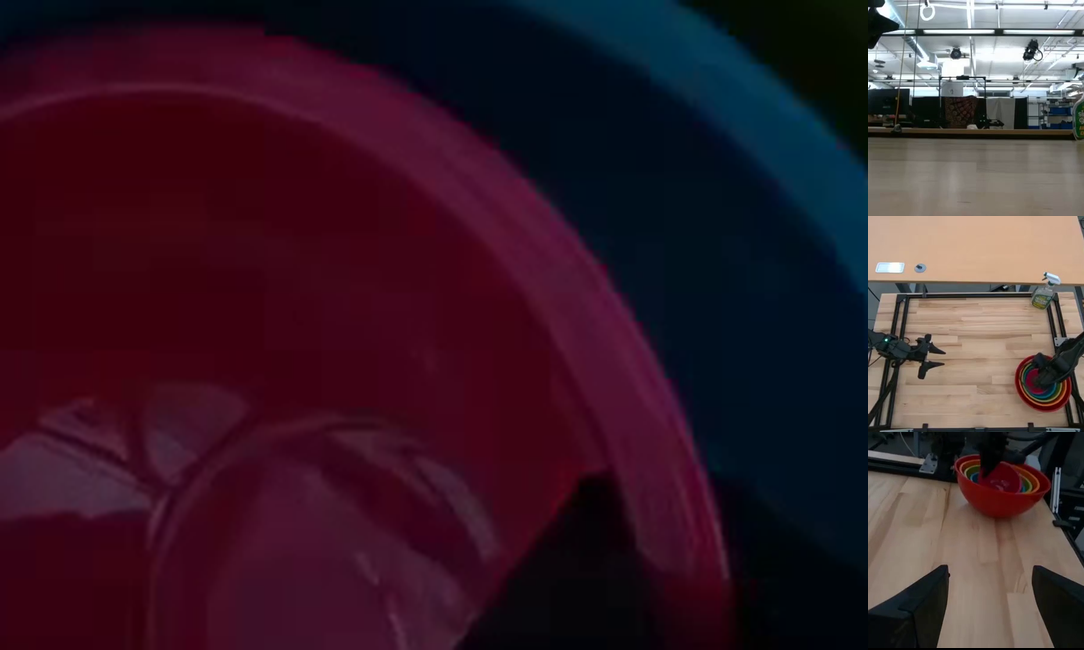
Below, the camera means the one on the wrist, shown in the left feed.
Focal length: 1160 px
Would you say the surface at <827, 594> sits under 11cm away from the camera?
yes
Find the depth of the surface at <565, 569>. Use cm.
I'd estimate 8.1cm.
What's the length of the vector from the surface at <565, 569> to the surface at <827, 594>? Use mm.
That's roughly 18mm.
